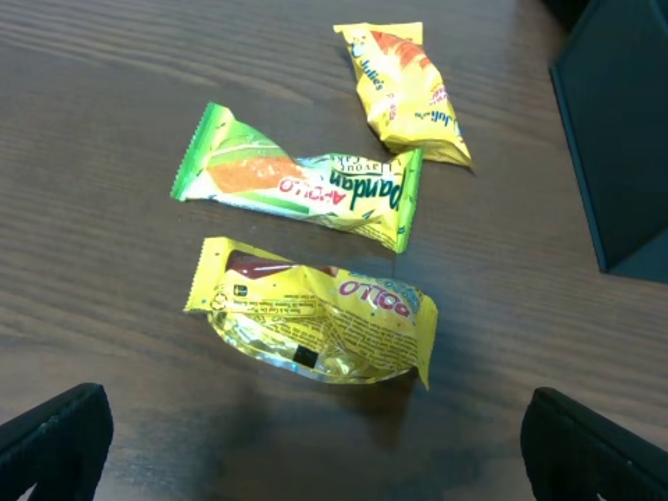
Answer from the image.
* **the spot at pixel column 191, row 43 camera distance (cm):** 30.6
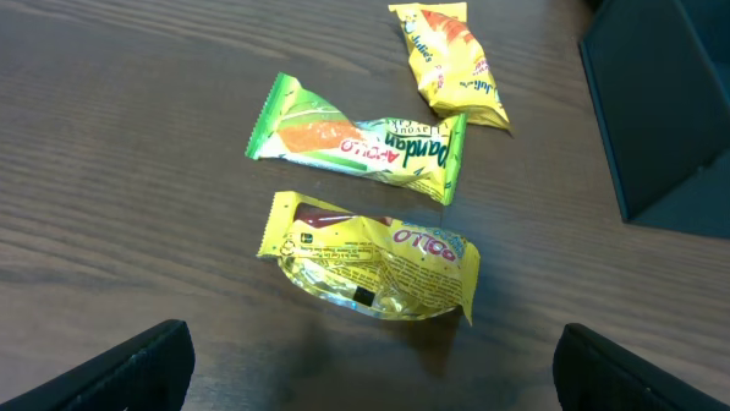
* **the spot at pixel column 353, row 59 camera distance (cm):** 29.5
